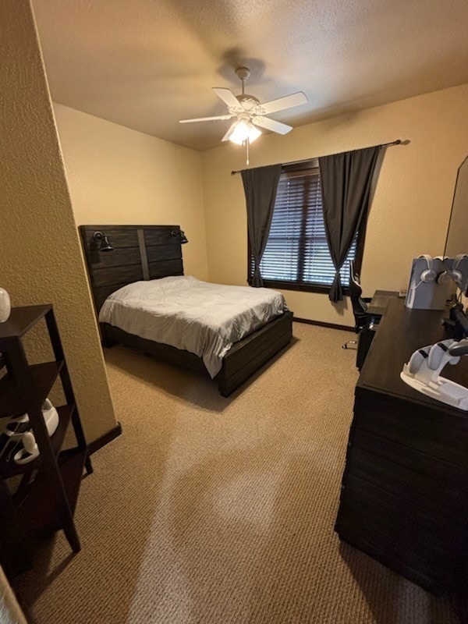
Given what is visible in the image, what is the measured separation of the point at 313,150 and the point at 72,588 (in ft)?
14.0

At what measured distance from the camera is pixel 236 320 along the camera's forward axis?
230cm

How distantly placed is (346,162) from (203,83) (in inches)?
71.5

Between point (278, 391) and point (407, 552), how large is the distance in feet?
4.42

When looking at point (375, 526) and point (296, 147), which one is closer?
point (375, 526)

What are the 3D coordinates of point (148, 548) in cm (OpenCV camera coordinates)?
(-40, 110, 117)

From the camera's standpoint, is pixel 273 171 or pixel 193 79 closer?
pixel 193 79

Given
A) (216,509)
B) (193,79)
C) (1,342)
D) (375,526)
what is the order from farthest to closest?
(193,79), (216,509), (375,526), (1,342)

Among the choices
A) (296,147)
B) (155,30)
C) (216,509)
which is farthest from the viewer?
(296,147)

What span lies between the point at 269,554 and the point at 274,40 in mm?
3086

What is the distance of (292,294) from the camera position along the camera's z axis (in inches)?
157

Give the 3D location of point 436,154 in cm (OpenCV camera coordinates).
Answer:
(212, -165, 263)

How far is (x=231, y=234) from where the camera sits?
4.27 metres

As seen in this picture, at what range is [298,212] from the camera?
3.59m

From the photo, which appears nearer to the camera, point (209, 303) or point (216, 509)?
point (216, 509)

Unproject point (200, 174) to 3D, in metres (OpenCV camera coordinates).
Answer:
(-0.56, -2.33, 4.26)

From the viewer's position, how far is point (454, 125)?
2.50 meters

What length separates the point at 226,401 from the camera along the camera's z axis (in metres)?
2.17

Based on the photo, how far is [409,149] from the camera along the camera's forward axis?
2.75 m

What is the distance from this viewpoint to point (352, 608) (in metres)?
0.98

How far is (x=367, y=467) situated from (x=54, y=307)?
65.3 inches

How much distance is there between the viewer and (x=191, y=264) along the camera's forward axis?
14.4ft

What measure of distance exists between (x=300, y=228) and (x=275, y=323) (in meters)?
1.65
